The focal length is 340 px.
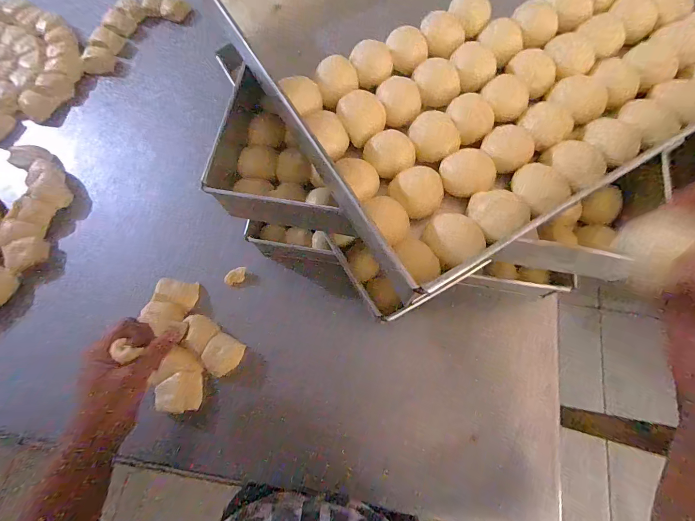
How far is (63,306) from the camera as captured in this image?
0.512 meters

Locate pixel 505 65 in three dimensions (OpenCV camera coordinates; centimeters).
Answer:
(14.9, -18.4, 32.1)

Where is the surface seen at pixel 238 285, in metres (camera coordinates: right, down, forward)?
(-0.154, 0.035, 0.483)

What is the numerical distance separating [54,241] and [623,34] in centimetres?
75.2

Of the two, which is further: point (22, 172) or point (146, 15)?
point (146, 15)

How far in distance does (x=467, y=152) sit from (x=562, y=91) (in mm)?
115

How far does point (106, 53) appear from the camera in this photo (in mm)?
609

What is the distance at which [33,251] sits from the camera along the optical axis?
50.5 cm

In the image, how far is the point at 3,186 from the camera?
1.757 feet

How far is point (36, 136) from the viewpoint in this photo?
568 millimetres

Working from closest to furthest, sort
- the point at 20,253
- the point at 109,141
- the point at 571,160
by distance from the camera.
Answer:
the point at 571,160 < the point at 20,253 < the point at 109,141

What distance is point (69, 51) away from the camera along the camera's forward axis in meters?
0.610

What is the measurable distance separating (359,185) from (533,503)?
16.70 inches

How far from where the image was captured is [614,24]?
0.332 m

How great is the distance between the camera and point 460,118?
0.307 meters

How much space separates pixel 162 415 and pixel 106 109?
0.510m

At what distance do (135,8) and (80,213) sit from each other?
40.7 centimetres

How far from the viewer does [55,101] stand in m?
0.592

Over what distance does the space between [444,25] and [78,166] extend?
577 mm

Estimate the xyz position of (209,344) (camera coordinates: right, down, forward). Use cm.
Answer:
(-17.6, 10.7, 43.9)

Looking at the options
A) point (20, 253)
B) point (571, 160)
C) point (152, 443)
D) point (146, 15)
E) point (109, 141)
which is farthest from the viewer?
point (146, 15)

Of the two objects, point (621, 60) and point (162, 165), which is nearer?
point (621, 60)

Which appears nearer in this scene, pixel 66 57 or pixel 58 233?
pixel 58 233
